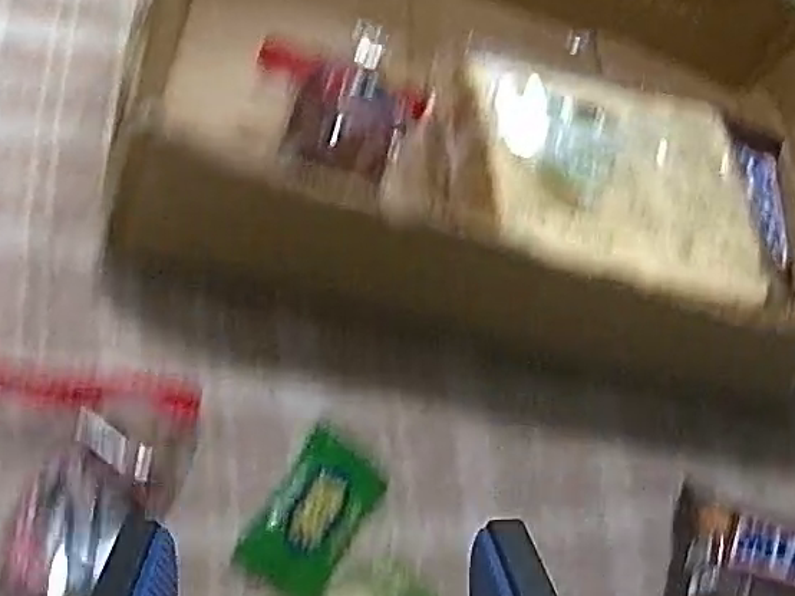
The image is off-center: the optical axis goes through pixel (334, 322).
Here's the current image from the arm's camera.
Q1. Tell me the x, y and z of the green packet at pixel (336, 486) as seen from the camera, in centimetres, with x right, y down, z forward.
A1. (0.3, 4.3, 22.1)

